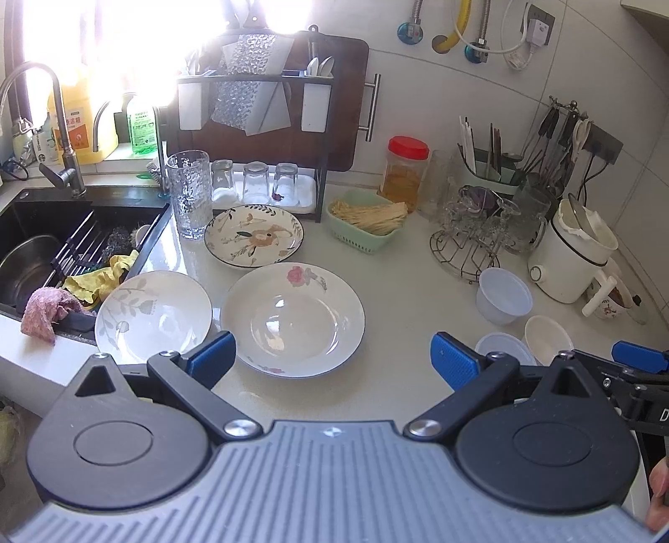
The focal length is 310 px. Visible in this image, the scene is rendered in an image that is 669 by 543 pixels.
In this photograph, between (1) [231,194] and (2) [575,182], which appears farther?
(2) [575,182]

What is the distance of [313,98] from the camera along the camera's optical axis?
479mm

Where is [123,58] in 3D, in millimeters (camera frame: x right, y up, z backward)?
(-569, 552, -569)

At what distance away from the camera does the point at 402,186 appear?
67.1 centimetres

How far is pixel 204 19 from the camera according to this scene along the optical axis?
0.376 meters

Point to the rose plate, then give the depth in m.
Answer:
(293, 320), 0.450 m

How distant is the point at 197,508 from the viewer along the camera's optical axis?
0.114 feet

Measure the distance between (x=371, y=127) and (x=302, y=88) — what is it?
19.5 centimetres

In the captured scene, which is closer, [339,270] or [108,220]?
[339,270]

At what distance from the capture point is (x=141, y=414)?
5.6cm

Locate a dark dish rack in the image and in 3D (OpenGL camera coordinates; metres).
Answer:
(322, 150), at (-0.022, 0.201, -0.539)

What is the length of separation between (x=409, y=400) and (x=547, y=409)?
359 millimetres

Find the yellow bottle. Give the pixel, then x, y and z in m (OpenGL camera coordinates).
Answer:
(80,125), at (-0.663, 0.356, -0.558)

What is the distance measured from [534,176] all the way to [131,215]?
1.018m

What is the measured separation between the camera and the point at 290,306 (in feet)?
1.528

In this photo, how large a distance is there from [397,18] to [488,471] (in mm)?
710

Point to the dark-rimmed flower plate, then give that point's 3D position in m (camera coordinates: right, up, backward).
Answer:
(254, 235), at (-0.148, 0.051, -0.575)

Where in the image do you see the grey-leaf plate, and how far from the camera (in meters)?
(153, 315), 0.411 meters

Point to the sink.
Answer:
(38, 238)

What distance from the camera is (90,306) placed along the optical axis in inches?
18.89

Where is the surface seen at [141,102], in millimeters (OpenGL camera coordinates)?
(-485, 403, -608)

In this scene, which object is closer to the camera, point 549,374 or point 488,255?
point 549,374

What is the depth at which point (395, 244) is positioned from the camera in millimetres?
624
